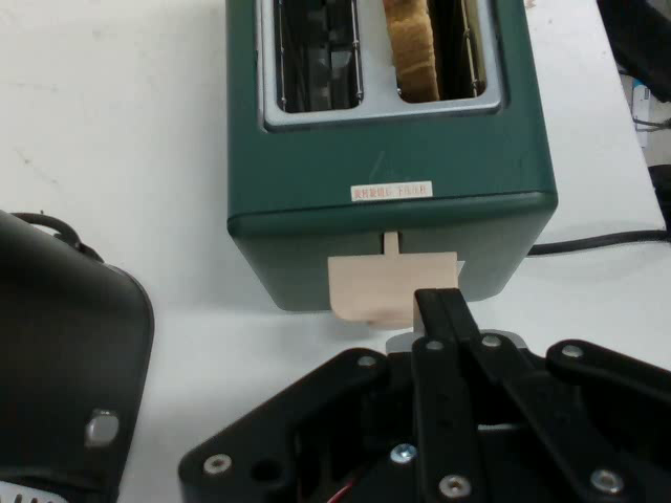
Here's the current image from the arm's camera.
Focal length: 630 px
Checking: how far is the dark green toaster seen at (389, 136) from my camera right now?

244 mm

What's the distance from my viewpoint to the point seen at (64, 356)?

294 mm

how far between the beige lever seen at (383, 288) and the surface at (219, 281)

183 mm

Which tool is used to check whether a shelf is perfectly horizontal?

A spirit level

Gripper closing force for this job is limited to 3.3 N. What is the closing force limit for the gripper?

3.3 N

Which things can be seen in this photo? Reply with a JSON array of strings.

["toaster", "slice of bread", "lever", "label sticker", "black cable", "black gripper", "black object with rounded corners", "white table"]

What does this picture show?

A black gripper is at the beige lever of a green toaster with bread in one slot, on a white surface.

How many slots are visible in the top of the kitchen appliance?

There are two slots.

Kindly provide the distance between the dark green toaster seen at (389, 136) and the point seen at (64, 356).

180 mm

